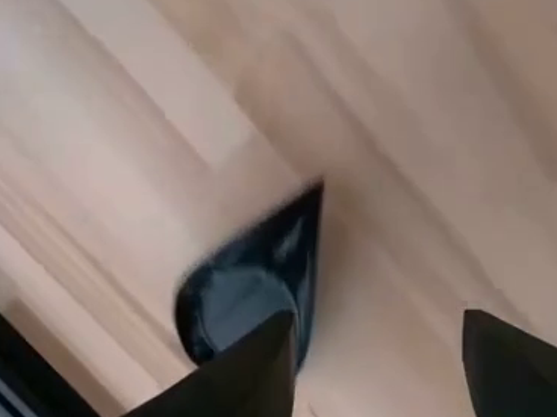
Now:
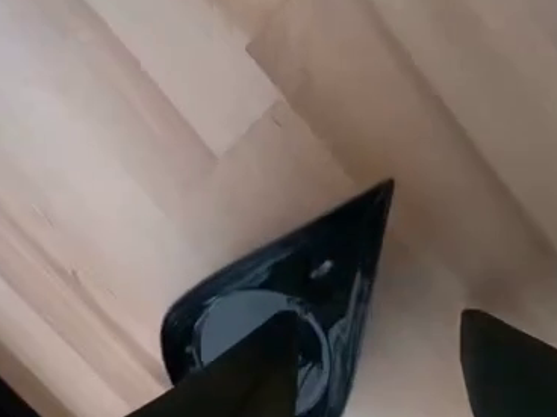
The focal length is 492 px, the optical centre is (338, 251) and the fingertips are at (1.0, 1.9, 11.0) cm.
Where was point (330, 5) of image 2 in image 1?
[286, 68]
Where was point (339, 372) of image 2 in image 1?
[304, 323]
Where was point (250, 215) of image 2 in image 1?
[235, 211]
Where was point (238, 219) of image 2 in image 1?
[227, 215]
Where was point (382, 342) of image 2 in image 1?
[329, 297]
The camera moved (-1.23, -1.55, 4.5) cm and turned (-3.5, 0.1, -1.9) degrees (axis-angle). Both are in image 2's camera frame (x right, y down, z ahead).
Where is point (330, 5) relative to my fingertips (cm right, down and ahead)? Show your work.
In image 1: (286, 68)
Lens distortion: small
Without the rotation = (286, 68) rotated by (3.5, -0.1, 1.9) degrees = (291, 31)
Disparity in x = 291 - 330 = -39 px
Pixels from centre = 291 - 338 = -47 px
Depth = (focal length × move right - pixels from centre × move ahead) / disparity = (492 × (-1.23) - (-47) × 4.5) / (-39) = (-605.16 - (-211.5)) / (-39) = -393.66 / (-39) = 10.1 cm
Right of the camera = (x - centre x) × depth / focal length = (330 - 338) × 10.1 / 492 = -0.2 cm
Down from the camera = (y - centre y) × depth / focal length = (5 - 251) × 10.1 / 492 = -5.0 cm
Offset = (right, down, depth) - fingertips = (-0.2, -5.0, 10.1) - (1.0, 1.9, 11.0) = (-1.2, -6.9, -0.9) cm
Is that point where the fingertips would close? no
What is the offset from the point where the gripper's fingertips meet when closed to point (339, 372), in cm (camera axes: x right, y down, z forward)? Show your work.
In image 1: (304, 323)
Lens distortion: small
Without the rotation = (304, 323) rotated by (3.5, -0.1, 1.9) degrees = (302, 291)
Disparity in y = 291 - 372 = -81 px
Pixels from centre = 291 - 251 = 40 px
Depth = (focal length × move down - pixels from centre × move ahead) / disparity = (492 × (-1.55) - 40 × 4.5) / (-81) = (-762.6 - 180) / (-81) = -942.6 / (-81) = 11.6 cm
Right of the camera = (x - centre x) × depth / focal length = (339 - 338) × 11.6 / 492 = 0.0 cm
Down from the camera = (y - centre y) × depth / focal length = (372 - 251) × 11.6 / 492 = 2.9 cm
Offset = (right, down, depth) - fingertips = (0.0, 2.9, 11.6) - (1.0, 1.9, 11.0) = (-1.0, 1.0, 0.6) cm
Is that point where the fingertips would close? maybe
